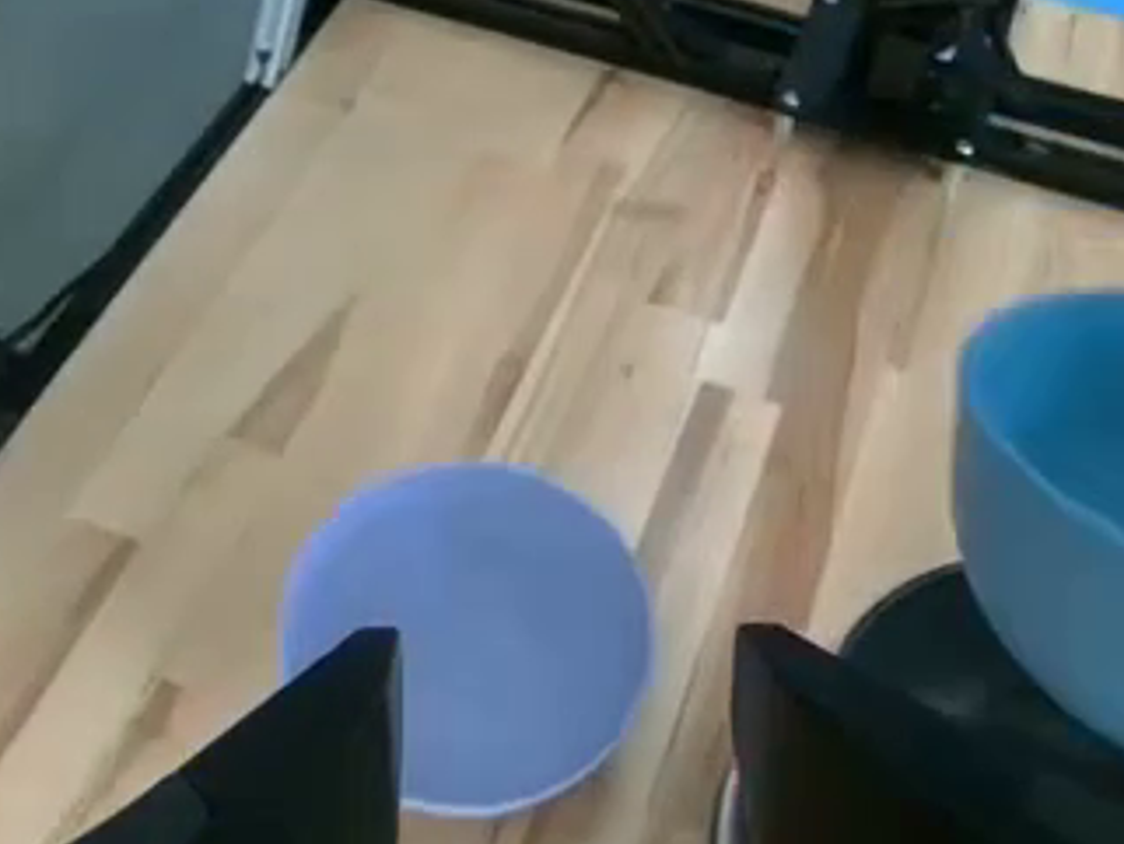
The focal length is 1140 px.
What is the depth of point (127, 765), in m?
0.489
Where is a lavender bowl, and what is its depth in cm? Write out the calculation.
Location: (470, 635)
Endpoints: (345, 498), (601, 762)
Size in pixels = √((601 - 345)² + (762 - 498)²) = 368 px
Physical size ≈ 15.0 cm
Distance = focal length · physical size / size in pixels = 1140 · 15.0 / 368 = 46.5 cm
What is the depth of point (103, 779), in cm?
48.6
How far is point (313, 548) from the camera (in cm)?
46.4
